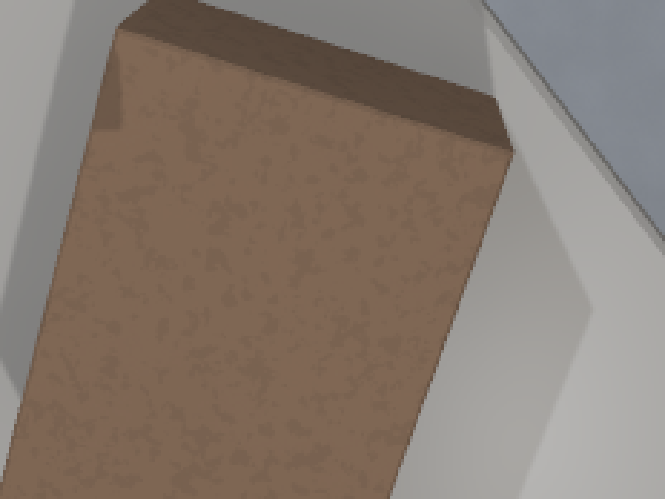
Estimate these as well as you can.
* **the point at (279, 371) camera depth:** 25 cm
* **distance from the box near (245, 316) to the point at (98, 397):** 3 cm
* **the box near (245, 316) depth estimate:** 24 cm
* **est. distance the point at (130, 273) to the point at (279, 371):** 3 cm
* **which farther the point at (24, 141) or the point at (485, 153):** the point at (24, 141)
